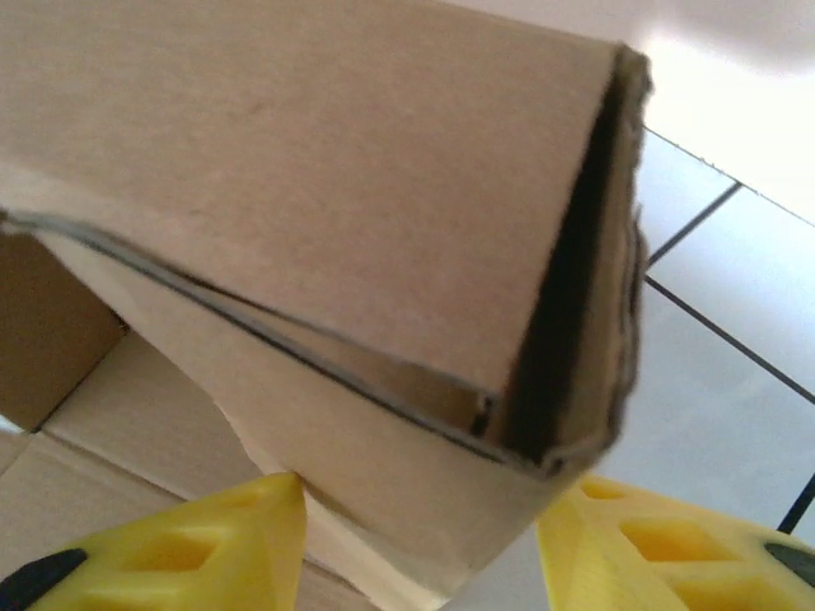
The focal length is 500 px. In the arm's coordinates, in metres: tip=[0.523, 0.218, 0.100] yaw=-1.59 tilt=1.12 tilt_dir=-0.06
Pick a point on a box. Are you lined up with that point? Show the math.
Box: at (122, 451)
Going straight down, the gripper lands at: (396, 578)
Offset right in the picture ≈ -0.099 m
Offset up in the picture ≈ 0.041 m
Picture right, in the arm's axes = (cos(yaw), sin(yaw)) = (cos(-1.59), sin(-1.59)) = (-0.019, -1.000)
Picture up, in the arm's axes = (-sin(yaw), cos(yaw)) = (1.000, -0.019)
Move = offset right × picture right + offset up × picture up = -0.099 × (-0.019, -1.000) + 0.041 × (1.000, -0.019) = (0.043, 0.098) m
New position = tip + move = (0.523, 0.218) + (0.043, 0.098) = (0.566, 0.316) m
Length of the move = √(0.043² + 0.098²) = 0.107 m
Lined up (within 0.02 m)? 0.107 ≥ 0.02, so no
